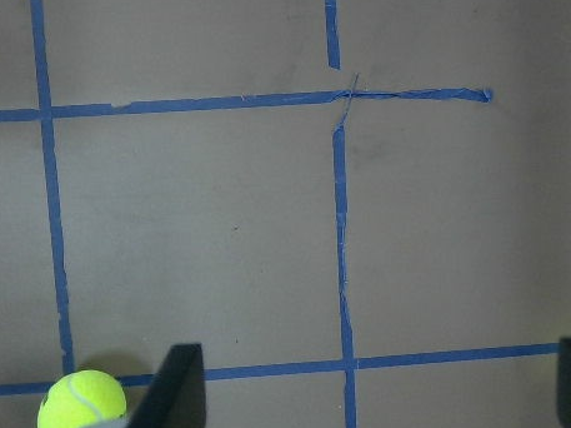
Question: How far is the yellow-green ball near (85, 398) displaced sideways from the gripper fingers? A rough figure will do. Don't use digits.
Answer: twenty-one centimetres left

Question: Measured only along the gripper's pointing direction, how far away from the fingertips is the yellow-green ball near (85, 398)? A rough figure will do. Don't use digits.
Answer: twenty-eight centimetres

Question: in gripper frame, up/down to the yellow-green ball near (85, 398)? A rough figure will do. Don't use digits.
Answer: seventeen centimetres down

